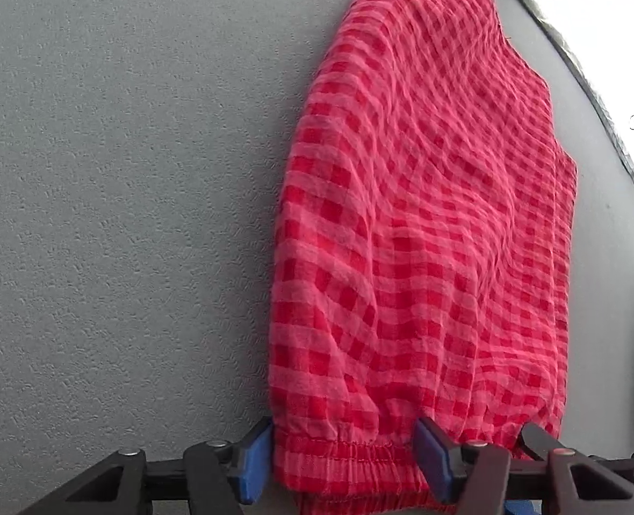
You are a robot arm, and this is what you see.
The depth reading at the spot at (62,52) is 14.4 centimetres.
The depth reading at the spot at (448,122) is 23.3 centimetres.
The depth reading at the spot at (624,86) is 48.7 centimetres.
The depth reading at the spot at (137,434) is 13.9 centimetres.
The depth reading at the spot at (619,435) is 42.6 centimetres.
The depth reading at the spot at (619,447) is 42.4 centimetres.
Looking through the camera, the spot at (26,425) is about 11.6 centimetres away.
